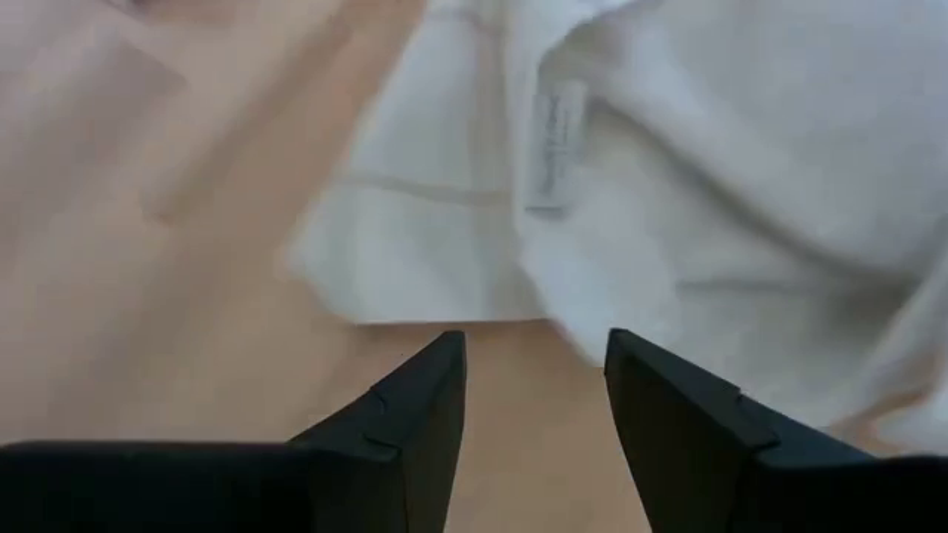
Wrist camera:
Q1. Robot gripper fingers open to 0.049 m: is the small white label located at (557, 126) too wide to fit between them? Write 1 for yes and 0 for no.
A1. 0

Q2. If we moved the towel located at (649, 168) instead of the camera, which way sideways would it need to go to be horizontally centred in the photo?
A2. Left.

